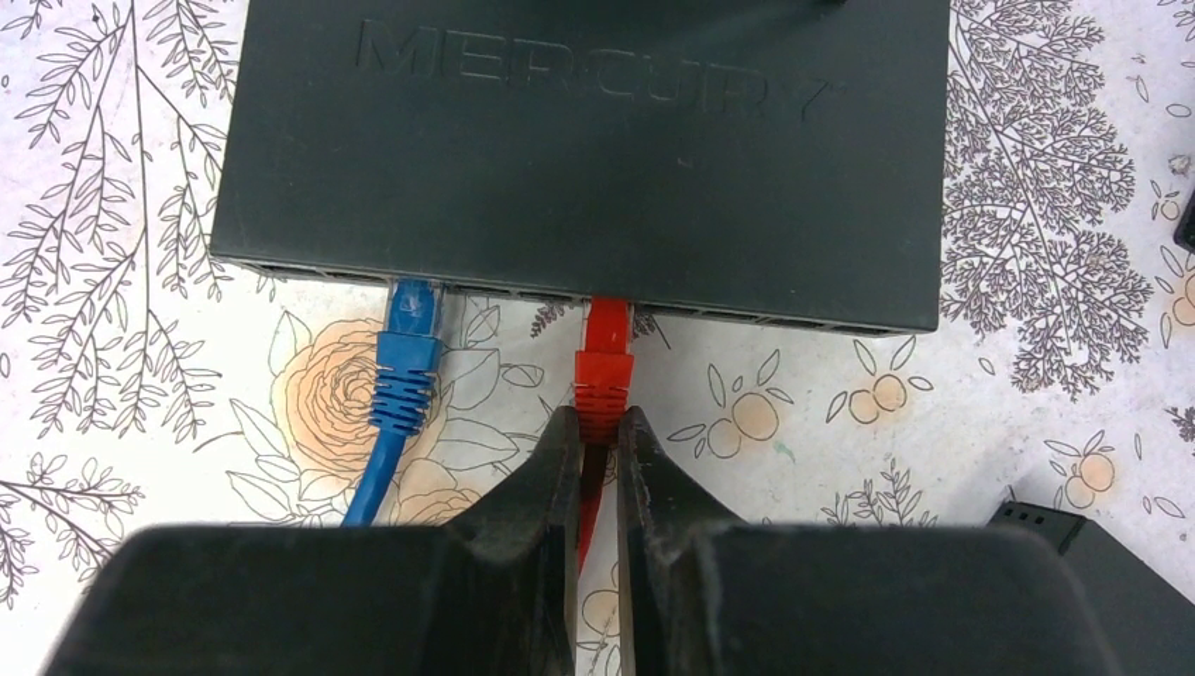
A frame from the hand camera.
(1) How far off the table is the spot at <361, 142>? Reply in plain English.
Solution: Relative to the table, the height of the spot at <361, 142> is 2.7cm.
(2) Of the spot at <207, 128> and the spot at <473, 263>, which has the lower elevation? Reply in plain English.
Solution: The one that's lower is the spot at <207, 128>.
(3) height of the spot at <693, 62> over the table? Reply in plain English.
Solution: The spot at <693, 62> is 2.7cm above the table.
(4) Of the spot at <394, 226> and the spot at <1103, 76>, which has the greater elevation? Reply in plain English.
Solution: Of the spot at <394, 226> and the spot at <1103, 76>, the spot at <394, 226> is higher.
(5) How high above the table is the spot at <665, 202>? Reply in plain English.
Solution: Relative to the table, the height of the spot at <665, 202> is 2.7cm.
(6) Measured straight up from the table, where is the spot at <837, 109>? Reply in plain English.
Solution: The spot at <837, 109> is 2.7cm above the table.
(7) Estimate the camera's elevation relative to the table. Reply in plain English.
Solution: The camera is 15.3cm above the table.
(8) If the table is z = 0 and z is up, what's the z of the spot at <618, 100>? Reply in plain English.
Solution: The spot at <618, 100> is 2.7cm above the table.
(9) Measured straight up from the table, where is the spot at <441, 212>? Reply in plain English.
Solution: Measured up from the table, the spot at <441, 212> is at 2.7cm.
